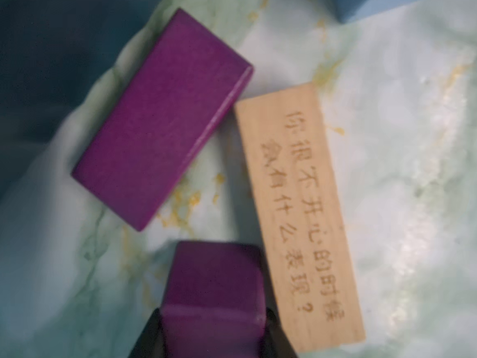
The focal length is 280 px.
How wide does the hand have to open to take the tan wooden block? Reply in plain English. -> About 0.024 meters.
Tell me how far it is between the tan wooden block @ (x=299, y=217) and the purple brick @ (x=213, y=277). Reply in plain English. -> ~0.031 meters
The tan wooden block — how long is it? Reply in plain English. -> 0.074 meters or so.
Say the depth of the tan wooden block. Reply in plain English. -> 0.083 meters or so.
